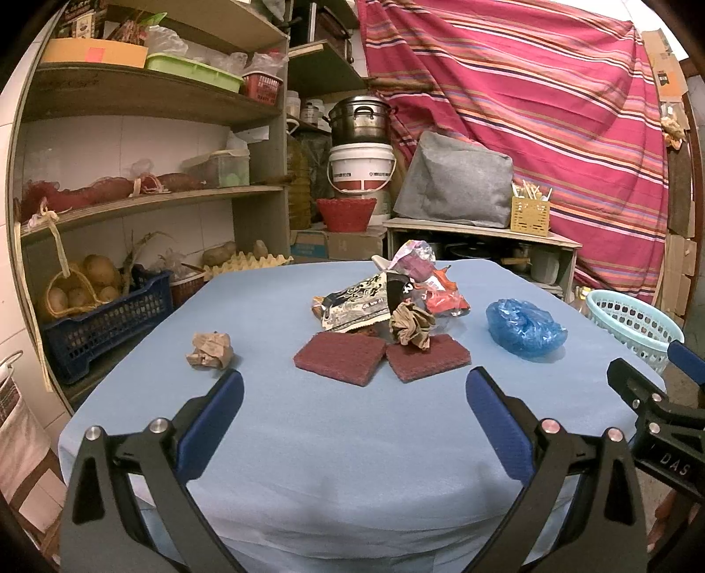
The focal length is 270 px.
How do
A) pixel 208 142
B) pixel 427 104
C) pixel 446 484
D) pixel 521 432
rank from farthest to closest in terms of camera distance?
pixel 427 104, pixel 208 142, pixel 446 484, pixel 521 432

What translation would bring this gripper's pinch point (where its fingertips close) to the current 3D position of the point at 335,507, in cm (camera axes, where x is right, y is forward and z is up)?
(-1.1, 0.1, -10.4)

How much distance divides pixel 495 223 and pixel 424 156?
37.7cm

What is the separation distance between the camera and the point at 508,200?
2.833ft

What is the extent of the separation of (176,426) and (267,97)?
981mm

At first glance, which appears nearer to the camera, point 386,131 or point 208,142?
point 208,142

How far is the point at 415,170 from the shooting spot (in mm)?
1042

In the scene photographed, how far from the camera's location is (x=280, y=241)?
3.180 feet

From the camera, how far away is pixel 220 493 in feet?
0.428

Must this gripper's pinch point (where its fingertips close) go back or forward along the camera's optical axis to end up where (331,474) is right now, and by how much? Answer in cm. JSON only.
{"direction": "forward", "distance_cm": 2.7}

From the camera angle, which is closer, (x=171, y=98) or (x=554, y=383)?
(x=554, y=383)

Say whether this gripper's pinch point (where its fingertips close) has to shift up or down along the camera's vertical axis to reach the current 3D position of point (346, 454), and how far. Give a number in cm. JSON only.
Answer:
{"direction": "down", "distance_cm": 8.7}

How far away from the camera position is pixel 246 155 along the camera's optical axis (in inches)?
29.22

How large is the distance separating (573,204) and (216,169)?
1491 millimetres

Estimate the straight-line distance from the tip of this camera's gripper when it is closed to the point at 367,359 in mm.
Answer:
140

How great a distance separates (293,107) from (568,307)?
128.6 cm

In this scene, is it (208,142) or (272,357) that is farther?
(208,142)

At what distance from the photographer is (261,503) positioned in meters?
0.130

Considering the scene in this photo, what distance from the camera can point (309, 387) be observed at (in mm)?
249

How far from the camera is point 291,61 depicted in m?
0.773

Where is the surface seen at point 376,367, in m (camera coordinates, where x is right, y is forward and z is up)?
(0.025, 0.277, -0.082)

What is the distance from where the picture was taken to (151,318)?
1.560 feet

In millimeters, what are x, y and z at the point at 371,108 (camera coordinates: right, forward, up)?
(78, 973, 773)

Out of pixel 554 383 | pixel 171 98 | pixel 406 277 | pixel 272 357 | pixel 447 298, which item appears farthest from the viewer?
pixel 171 98

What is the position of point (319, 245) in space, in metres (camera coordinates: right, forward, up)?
(-0.118, 0.954, 0.155)

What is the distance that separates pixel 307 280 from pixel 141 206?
0.427 m

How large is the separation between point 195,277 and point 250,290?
0.732 feet
